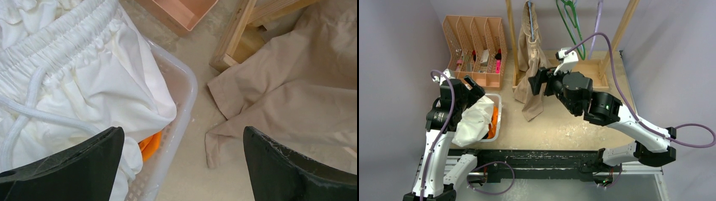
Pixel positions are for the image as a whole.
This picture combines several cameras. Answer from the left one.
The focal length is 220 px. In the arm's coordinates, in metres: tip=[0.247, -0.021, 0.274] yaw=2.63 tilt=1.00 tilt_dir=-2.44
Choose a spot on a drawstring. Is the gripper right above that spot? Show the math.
Drawstring: at (32, 112)
Spot straight below the gripper: (139, 123)
Error right in the image ≈ -0.088 m
Error up in the image ≈ 0.011 m
Image right, in the arm's axes = (cos(yaw), sin(yaw)) = (cos(2.63), sin(2.63)) = (-0.872, 0.490)
Image up, in the arm's axes = (-sin(yaw), cos(yaw)) = (-0.490, -0.872)
Move = error right * image right + error up * image up = -0.088 * (-0.872, 0.490) + 0.011 * (-0.490, -0.872) = (0.071, -0.053) m
New position = tip + move = (0.247, -0.021) + (0.071, -0.053) = (0.318, -0.074) m
Distance to move = sqrt(0.071^2 + (-0.053)^2) = 0.089 m
Lined up (within 0.02 m)? 0.089 >= 0.02, so no
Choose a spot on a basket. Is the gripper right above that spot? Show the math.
Basket: at (181, 92)
Spot straight below the gripper: (139, 123)
Error right in the image ≈ 0.081 m
Error up in the image ≈ 0.042 m
Image right, in the arm's axes = (cos(yaw), sin(yaw)) = (cos(2.63), sin(2.63)) = (-0.872, 0.490)
Image up, in the arm's axes = (-sin(yaw), cos(yaw)) = (-0.490, -0.872)
Move = error right * image right + error up * image up = 0.081 * (-0.872, 0.490) + 0.042 * (-0.490, -0.872) = (-0.091, 0.003) m
New position = tip + move = (0.247, -0.021) + (-0.091, 0.003) = (0.156, -0.018) m
Distance to move = sqrt((-0.091)^2 + 0.003^2) = 0.091 m
Lined up (within 0.02 m)? 0.091 >= 0.02, so no
